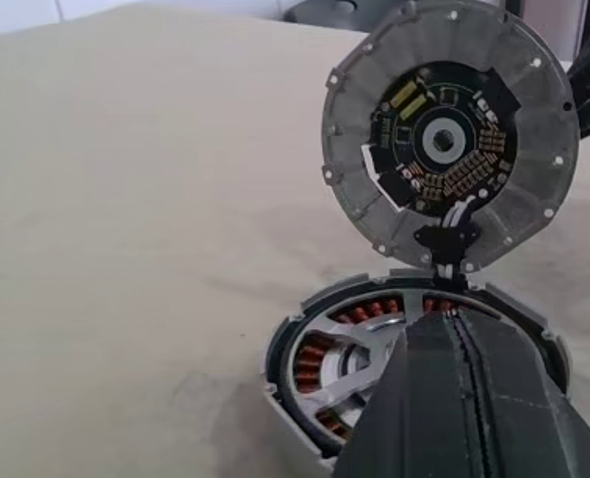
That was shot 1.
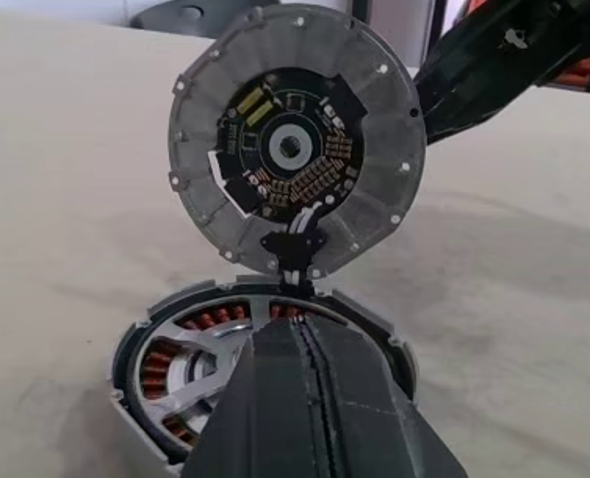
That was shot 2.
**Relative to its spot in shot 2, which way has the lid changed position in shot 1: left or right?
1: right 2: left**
1: right

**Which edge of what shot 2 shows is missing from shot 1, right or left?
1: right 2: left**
1: right

